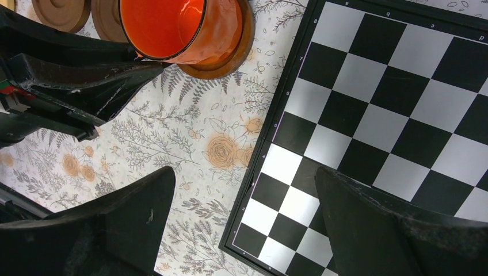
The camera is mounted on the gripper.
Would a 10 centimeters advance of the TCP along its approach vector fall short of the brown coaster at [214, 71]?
yes

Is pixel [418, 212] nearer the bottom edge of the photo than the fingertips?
yes

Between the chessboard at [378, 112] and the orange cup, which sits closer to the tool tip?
the chessboard

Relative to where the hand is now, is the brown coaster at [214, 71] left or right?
left

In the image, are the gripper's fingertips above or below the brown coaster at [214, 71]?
below

